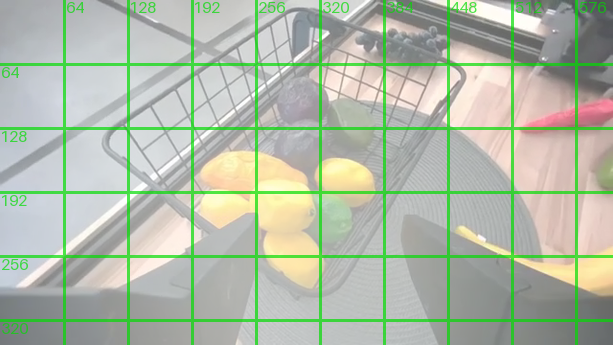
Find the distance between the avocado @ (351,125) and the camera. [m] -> Looks like 0.392 m.
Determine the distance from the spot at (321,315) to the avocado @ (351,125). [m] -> About 0.224 m apart.
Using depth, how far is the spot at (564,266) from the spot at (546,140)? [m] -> roughly 0.217 m
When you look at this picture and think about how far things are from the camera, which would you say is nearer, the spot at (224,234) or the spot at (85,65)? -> The spot at (224,234) is nearer the lens.
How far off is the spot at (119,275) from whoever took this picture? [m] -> It's 0.308 m away.
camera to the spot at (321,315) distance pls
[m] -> Somewhere near 0.289 m.
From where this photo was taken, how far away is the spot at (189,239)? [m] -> Maybe 0.331 m.
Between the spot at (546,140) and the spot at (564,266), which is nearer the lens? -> The spot at (564,266) is closer to the camera.
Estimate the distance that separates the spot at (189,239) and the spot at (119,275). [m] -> Just about 0.073 m.
